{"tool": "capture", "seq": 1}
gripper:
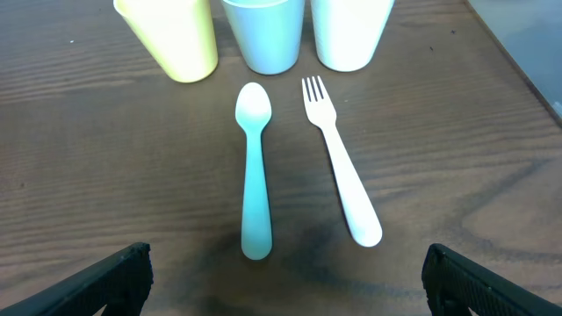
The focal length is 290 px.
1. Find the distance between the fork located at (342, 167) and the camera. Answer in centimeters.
Roughly 22.8 cm
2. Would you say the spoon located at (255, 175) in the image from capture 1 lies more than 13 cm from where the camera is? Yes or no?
Yes
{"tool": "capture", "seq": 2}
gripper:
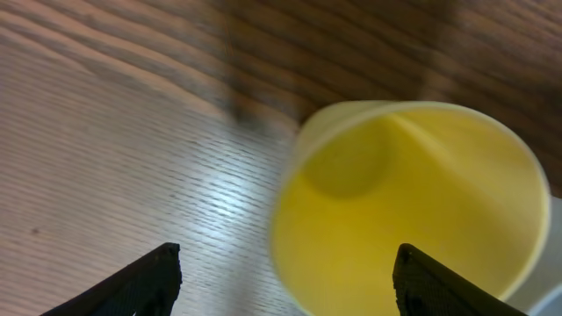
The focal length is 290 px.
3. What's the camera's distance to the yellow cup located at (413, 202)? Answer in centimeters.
Roughly 12.5 cm
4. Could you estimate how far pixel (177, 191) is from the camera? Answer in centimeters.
Roughly 16.4 cm
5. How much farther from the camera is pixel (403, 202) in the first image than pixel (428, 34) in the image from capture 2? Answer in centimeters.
7.6 cm
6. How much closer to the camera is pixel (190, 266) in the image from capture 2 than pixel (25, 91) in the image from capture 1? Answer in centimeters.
13.0 cm
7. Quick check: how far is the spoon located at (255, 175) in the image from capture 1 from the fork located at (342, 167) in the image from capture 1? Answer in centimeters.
Roughly 7.0 cm
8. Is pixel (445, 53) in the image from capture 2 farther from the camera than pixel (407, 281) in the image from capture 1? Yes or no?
No
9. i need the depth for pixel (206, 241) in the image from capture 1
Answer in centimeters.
Roughly 21.4 cm
